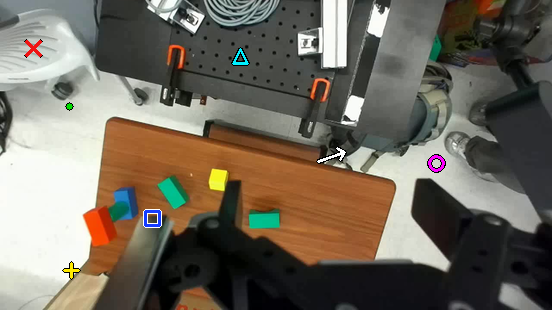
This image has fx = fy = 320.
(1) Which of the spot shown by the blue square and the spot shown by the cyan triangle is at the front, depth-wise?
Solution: The spot shown by the blue square.
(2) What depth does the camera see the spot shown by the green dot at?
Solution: 55.6 inches.
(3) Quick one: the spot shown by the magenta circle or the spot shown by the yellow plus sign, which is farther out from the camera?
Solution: The spot shown by the yellow plus sign.
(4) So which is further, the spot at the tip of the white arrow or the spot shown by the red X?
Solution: The spot at the tip of the white arrow.
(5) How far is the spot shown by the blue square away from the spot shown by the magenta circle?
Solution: 55.0 inches.
